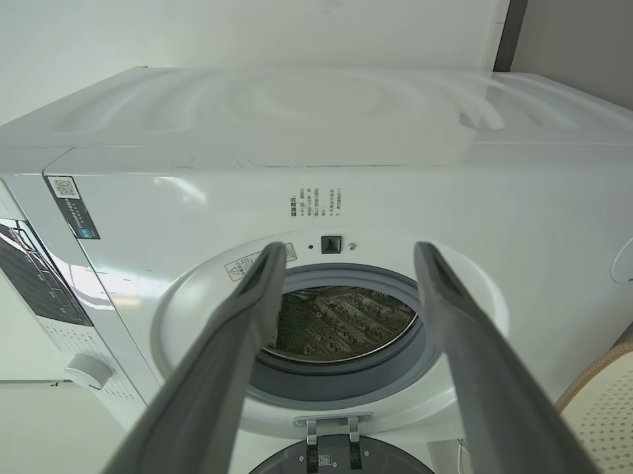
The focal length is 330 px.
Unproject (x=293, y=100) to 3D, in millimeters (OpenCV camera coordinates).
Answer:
(-32, -194, 462)

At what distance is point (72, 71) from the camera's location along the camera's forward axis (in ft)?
2.582

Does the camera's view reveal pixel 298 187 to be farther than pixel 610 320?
No

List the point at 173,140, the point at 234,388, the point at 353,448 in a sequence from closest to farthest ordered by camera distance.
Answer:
the point at 234,388 < the point at 173,140 < the point at 353,448

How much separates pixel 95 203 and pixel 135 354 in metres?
0.230

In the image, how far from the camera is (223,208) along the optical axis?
0.991ft

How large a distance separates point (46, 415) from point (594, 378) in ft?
5.886

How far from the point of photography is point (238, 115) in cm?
40.0

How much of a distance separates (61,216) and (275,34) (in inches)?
25.56

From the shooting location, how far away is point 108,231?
1.040ft

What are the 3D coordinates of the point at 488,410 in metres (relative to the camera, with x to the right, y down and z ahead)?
(0.034, 0.034, 0.061)

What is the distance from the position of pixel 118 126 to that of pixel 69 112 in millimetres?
102

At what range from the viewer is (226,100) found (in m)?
0.458

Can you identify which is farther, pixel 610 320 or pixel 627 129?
pixel 610 320

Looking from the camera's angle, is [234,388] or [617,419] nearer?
[234,388]

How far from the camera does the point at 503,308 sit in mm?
401

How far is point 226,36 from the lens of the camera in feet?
2.484

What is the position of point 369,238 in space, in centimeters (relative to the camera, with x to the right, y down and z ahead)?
(5.8, 0.2, 34.8)

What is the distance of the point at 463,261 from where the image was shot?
0.348m

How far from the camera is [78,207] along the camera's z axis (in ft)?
0.990

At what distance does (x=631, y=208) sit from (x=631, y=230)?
35 millimetres

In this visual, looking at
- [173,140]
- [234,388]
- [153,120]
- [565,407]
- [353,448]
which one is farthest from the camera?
[353,448]

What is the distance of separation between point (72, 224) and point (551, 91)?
74.5cm
